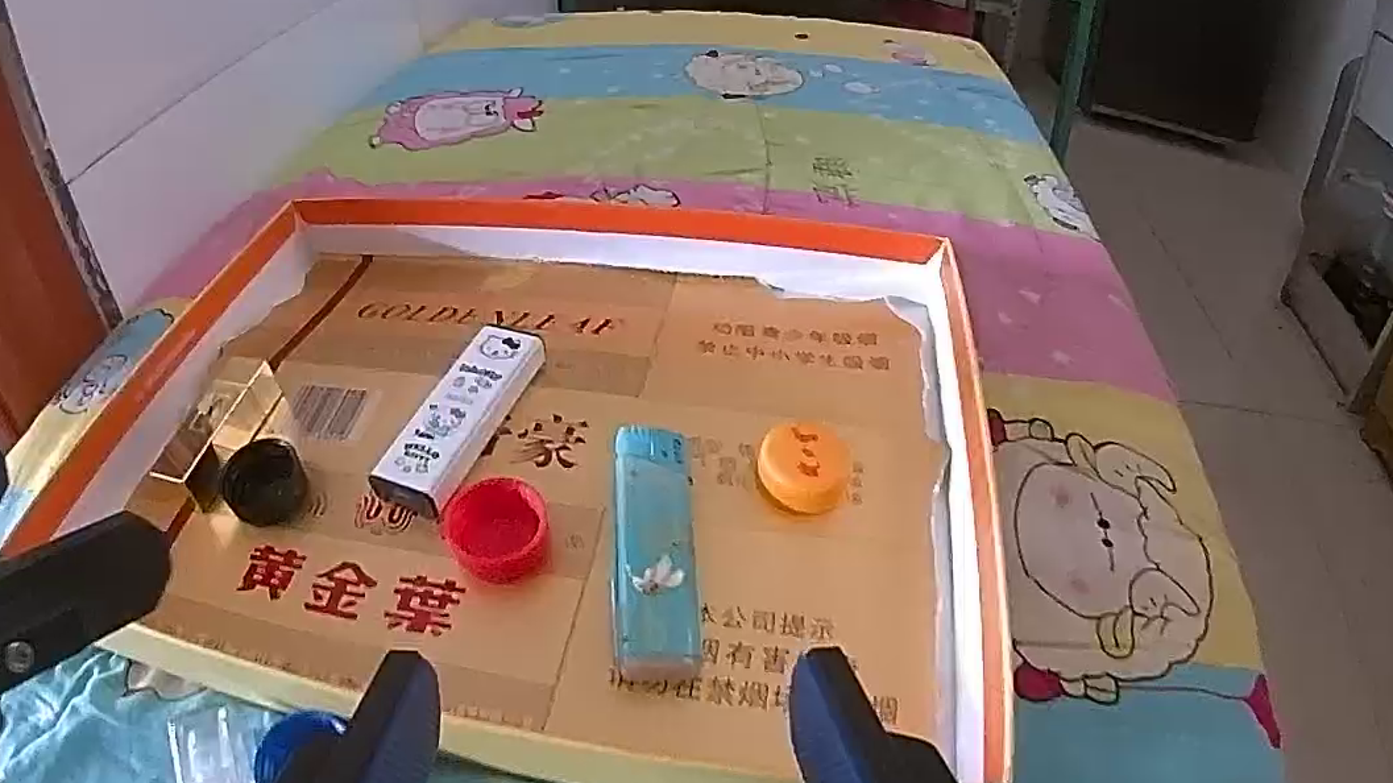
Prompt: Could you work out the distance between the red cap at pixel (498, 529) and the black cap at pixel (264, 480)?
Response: 8.4 cm

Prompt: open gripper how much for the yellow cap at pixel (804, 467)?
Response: 3.0 cm

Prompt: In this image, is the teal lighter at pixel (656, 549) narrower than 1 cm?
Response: no

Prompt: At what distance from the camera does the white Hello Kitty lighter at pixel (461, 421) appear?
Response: 26.2 cm

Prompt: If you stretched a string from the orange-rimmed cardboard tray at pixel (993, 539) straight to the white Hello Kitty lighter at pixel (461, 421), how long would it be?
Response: 16.7 cm

